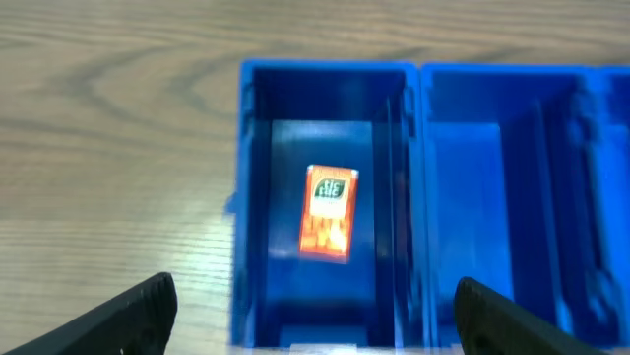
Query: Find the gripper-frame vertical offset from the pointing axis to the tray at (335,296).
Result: Down 0.106 metres.
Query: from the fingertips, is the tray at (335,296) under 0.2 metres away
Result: Yes.
